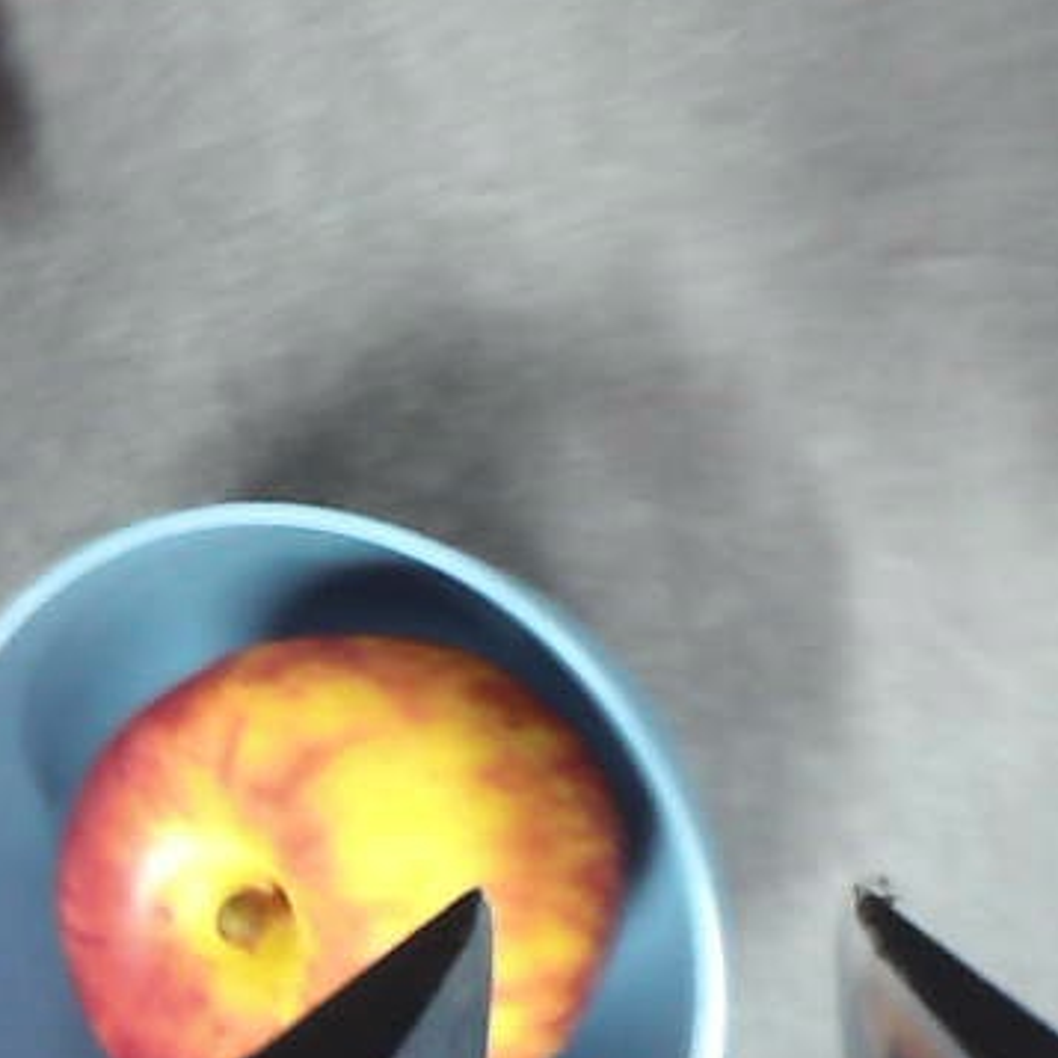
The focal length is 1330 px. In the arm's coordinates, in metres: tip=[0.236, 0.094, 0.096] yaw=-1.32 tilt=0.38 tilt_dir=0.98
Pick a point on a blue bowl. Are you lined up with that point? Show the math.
Blue bowl: at (1, 700)
Spot straight below the gripper: (809, 776)
Offset right in the image: about -0.108 m
Offset up in the image: about 0.014 m
Image right, in the arm's axes = (cos(yaw), sin(yaw)) = (cos(-1.32), sin(-1.32)) = (0.248, -0.969)
Image up, in the arm's axes = (-sin(yaw), cos(yaw)) = (0.969, 0.248)
Move = offset right * image right + offset up * image up = -0.108 * (0.248, -0.969) + 0.014 * (0.969, 0.248) = (-0.013, 0.108) m
New position = tip + move = (0.236, 0.094) + (-0.013, 0.108) = (0.223, 0.202) m
Distance to move = sqrt((-0.013)^2 + 0.108^2) = 0.109 m
Lined up (within 0.02 m)? 0.109 >= 0.02, so no
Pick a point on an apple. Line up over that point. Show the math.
Apple: at (324, 849)
Spot straight below the gripper: (809, 776)
Offset right in the image: about -0.053 m
Offset up in the image: about -0.002 m
Image right, in the arm's axes = (cos(yaw), sin(yaw)) = (cos(-1.32), sin(-1.32)) = (0.248, -0.969)
Image up, in the arm's axes = (-sin(yaw), cos(yaw)) = (0.969, 0.248)
Move = offset right * image right + offset up * image up = -0.053 * (0.248, -0.969) + (-0.002) * (0.969, 0.248) = (-0.015, 0.051) m
New position = tip + move = (0.236, 0.094) + (-0.015, 0.051) = (0.221, 0.145) m
Distance to move = sqrt((-0.015)^2 + 0.051^2) = 0.053 m
Already lined up (within 0.02 m)? 0.053 >= 0.02, so no
